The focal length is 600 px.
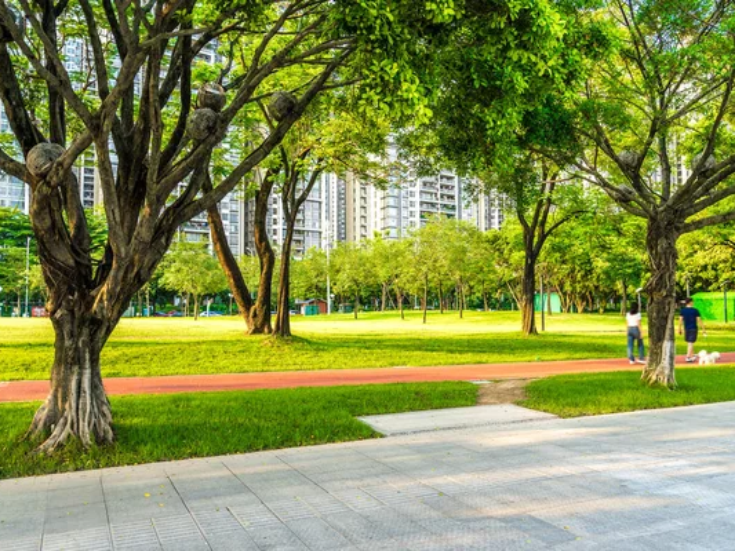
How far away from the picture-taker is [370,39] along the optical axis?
582 cm

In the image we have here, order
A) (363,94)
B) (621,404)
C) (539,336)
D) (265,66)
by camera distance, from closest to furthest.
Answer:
1. (363,94)
2. (265,66)
3. (621,404)
4. (539,336)

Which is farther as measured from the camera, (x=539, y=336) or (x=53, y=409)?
(x=539, y=336)

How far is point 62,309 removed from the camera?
23.2 feet

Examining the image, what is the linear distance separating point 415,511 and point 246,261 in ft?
239

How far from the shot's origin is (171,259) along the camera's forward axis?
58575 mm

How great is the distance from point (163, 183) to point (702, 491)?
6576 millimetres

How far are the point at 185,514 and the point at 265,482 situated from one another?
3.44 feet

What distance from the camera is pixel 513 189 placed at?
52.7ft

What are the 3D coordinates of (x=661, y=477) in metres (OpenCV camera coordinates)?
(2.90, 2.00, 6.00)

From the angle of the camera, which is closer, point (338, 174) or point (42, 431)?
point (42, 431)

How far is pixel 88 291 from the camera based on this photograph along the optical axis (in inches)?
283

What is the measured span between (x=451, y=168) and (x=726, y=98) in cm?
555

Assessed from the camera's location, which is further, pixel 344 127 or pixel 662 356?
pixel 344 127

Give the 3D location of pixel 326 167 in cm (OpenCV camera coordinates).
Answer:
(-152, -396, 2204)

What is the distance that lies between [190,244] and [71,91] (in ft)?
178

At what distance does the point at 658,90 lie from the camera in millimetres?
12420

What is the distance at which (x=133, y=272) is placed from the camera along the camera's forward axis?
7.06 metres

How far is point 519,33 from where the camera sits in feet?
20.8

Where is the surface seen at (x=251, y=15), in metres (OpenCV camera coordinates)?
(-1.35, -3.04, 7.02)

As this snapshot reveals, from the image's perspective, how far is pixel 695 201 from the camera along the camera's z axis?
42.3 feet

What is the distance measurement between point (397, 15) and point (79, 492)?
18.0ft

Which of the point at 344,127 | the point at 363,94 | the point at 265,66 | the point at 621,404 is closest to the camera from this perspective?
the point at 363,94
